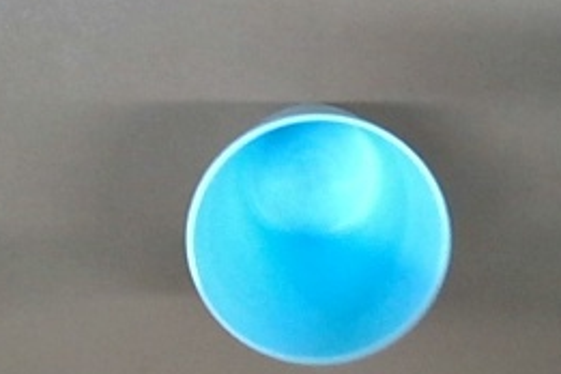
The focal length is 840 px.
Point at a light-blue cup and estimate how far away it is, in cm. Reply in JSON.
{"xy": [317, 222], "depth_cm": 32.7}
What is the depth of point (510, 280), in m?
0.335
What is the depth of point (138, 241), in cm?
33.1
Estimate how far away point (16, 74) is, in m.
0.316
